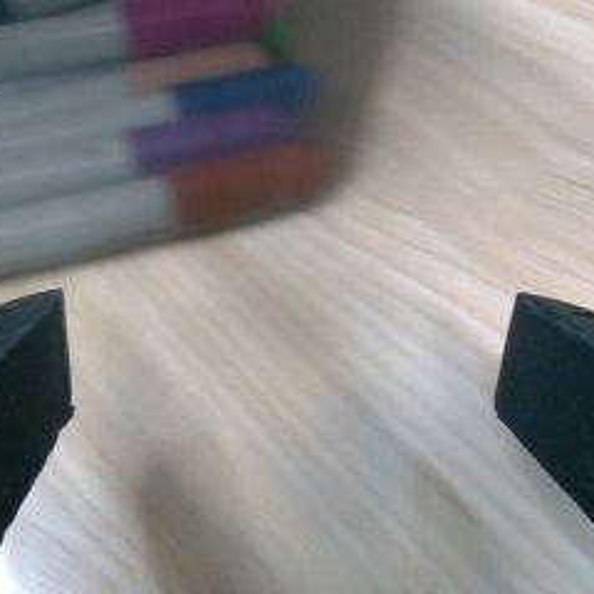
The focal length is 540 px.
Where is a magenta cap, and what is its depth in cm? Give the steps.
Pixel: (174, 25)
Endpoints: (129, 28), (261, 28)
Size in the image = 261 - 129 = 132 px
Actual size ~ 4.1 cm
Distance = focal length * actual size / size in the image = 540 * 4.1 / 132 = 16.8 cm
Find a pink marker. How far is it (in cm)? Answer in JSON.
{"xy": [139, 28], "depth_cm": 16.4}
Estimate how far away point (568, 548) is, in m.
0.108
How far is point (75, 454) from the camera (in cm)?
12.4
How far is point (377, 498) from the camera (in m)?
0.115
